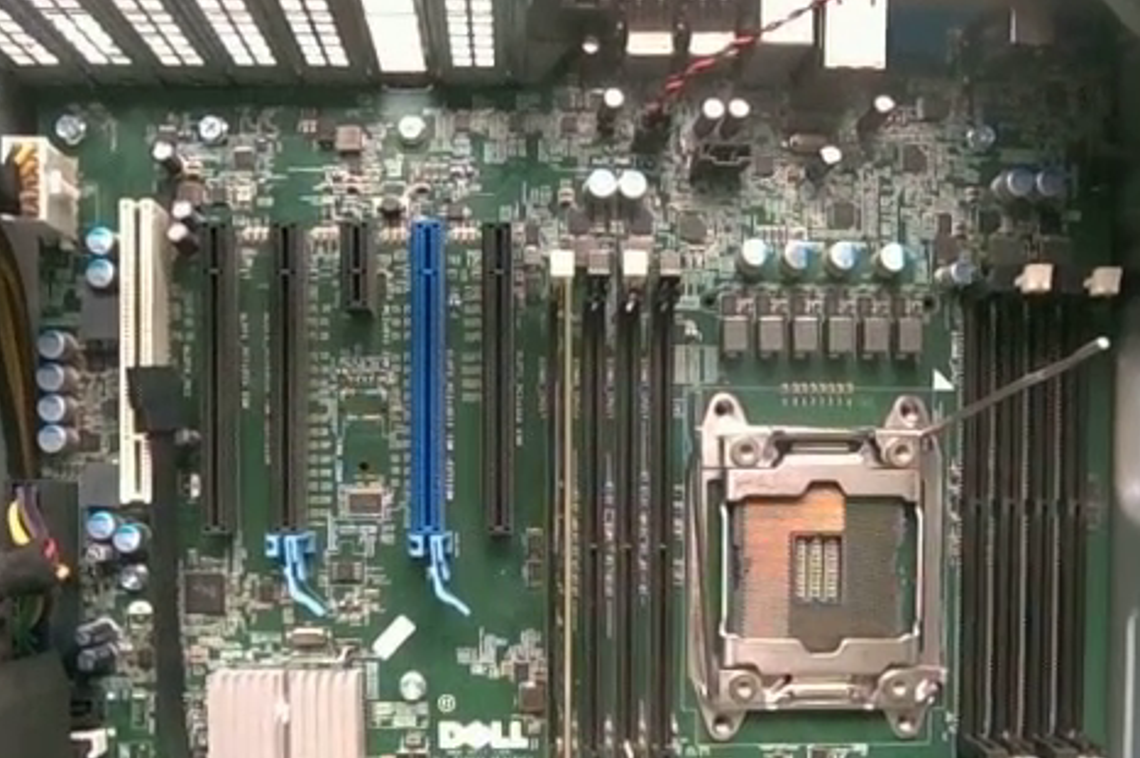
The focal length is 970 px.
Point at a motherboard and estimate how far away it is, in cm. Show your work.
Position in the image: (590, 500)
Edge pixels: (86, 551), (1105, 510)
Apparent size = √((1105 − 86)² + (551 − 510)²) = 1020 px
Real size ≈ 30.6 cm
Distance from the camera = focal length × real size ÷ apparent size = 970 × 30.6 ÷ 1020 = 29.1 cm
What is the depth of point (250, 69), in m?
0.275
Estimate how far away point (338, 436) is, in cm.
28.8
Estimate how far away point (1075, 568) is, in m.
0.290
